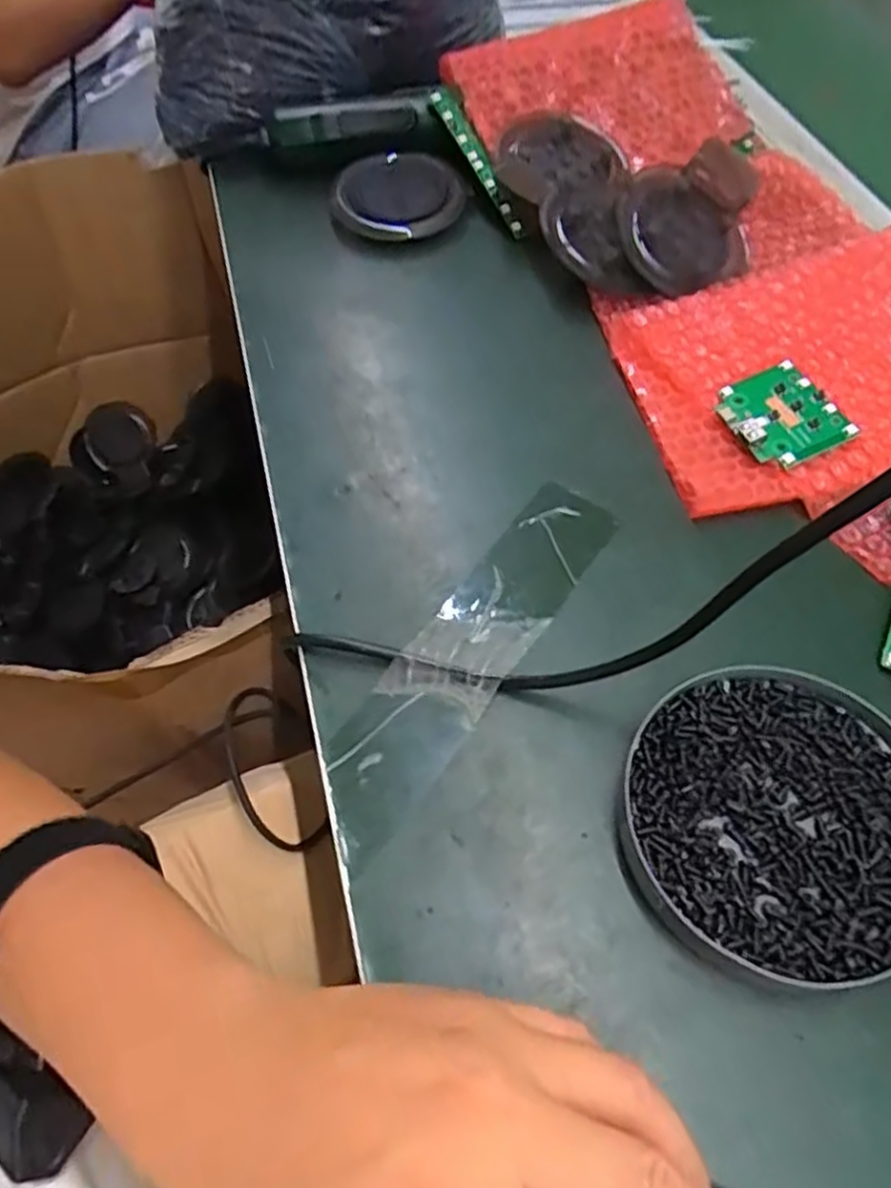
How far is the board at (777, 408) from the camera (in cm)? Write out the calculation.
Edges: (714, 409), (858, 432)
Actual span ≈ 7.4 cm
Span in the image = sqrt((858 - 714)^2 + (432 - 409)^2) = 146 px
Focal length ≈ 760 px
Depth = focal length * actual span / span in the image = 760 * 7.4 / 146 = 38.5 cm
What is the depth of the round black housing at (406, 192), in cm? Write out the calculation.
Edges: (330, 197), (467, 197)
Actual span ≈ 9.3 cm
Span in the image = 467 - 330 = 137 px
Depth = focal length * actual span / span in the image = 760 * 9.3 / 137 = 51.6 cm
